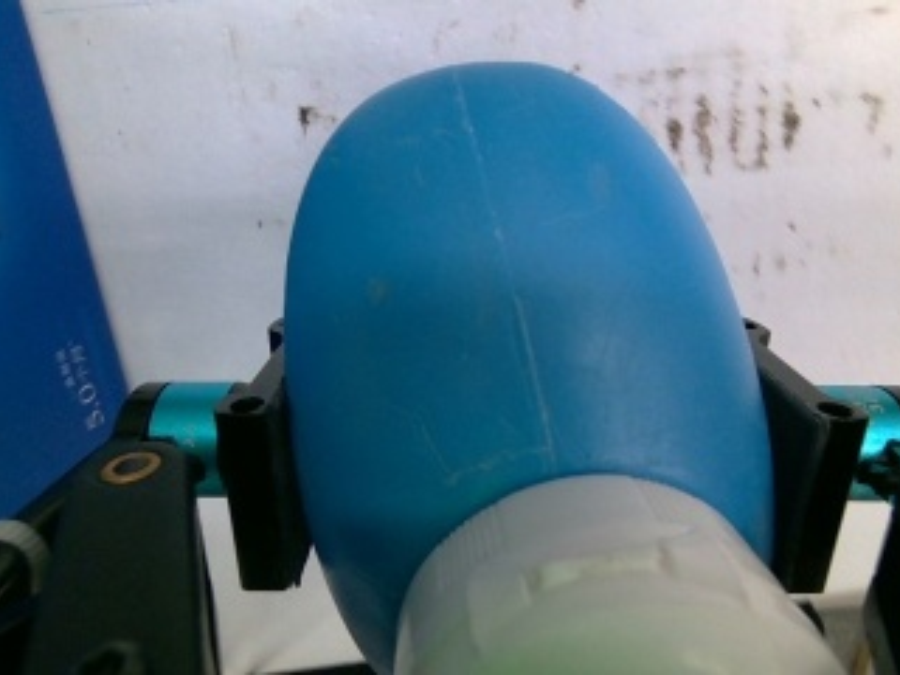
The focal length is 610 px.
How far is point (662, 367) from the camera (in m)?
0.07
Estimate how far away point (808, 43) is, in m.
0.22
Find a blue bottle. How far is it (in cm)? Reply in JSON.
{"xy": [518, 352], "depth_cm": 7.4}
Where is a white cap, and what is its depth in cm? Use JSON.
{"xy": [597, 577], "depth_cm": 5.3}
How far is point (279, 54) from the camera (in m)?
0.21
